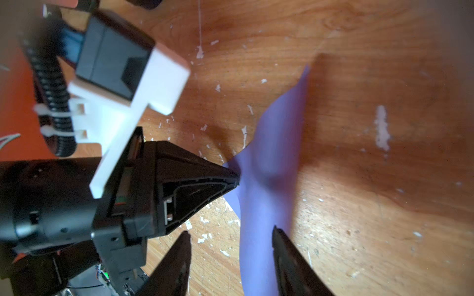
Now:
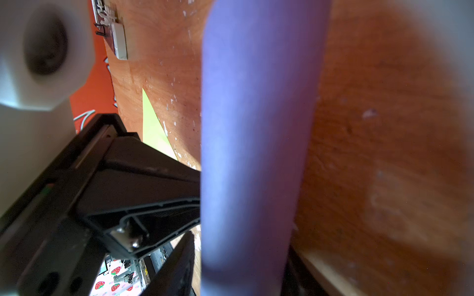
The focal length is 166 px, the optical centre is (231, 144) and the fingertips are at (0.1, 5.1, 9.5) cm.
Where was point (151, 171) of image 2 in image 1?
[188, 160]
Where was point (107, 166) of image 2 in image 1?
[162, 156]
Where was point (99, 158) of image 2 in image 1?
[154, 151]
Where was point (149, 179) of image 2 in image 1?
[189, 166]
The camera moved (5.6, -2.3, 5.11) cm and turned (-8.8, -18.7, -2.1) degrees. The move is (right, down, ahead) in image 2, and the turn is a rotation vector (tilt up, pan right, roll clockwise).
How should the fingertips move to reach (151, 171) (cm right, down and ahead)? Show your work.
In image 1: (188, 160)
Lens distortion: small
Without the rotation = (188, 160) rotated by (8.8, 18.7, 2.1) degrees = (243, 134)
Disparity in x = 243 - 151 = 92 px
Pixels from centre = 243 - 231 = 12 px
Depth = (focal length · move right - pixels from centre · move ahead) / disparity = (166 · 5.6 - 12 · 5.11) / 92 = (929.6 - 61.32) / 92 = 868.28 / 92 = 9.4 cm
Right of the camera = (x - centre x) · depth / focal length = (151 - 231) · 9.4 / 166 = -4.5 cm
Down from the camera = (y - centre y) · depth / focal length = (171 - 144) · 9.4 / 166 = 1.5 cm
Offset = (right, down, depth) - fingertips = (-4.5, 1.5, 9.4) - (0.1, 5.1, 9.5) = (-4.6, -3.6, -0.1) cm
Would closing now pinch that exact spot? no
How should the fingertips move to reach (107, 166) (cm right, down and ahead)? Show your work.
In image 1: (162, 156)
Lens distortion: small
Without the rotation = (162, 156) rotated by (8.8, 18.7, 2.1) degrees = (220, 129)
Disparity in x = 220 - 107 = 113 px
Pixels from centre = 220 - 231 = -11 px
Depth = (focal length · move right - pixels from centre · move ahead) / disparity = (166 · 5.6 - (-11) · 5.11) / 113 = (929.6 - (-56.21)) / 113 = 985.81 / 113 = 8.7 cm
Right of the camera = (x - centre x) · depth / focal length = (107 - 231) · 8.7 / 166 = -6.5 cm
Down from the camera = (y - centre y) · depth / focal length = (166 - 144) · 8.7 / 166 = 1.2 cm
Offset = (right, down, depth) - fingertips = (-6.5, 1.2, 8.7) - (0.1, 5.1, 9.5) = (-6.6, -3.9, -0.8) cm
Would closing now pinch that exact spot? no
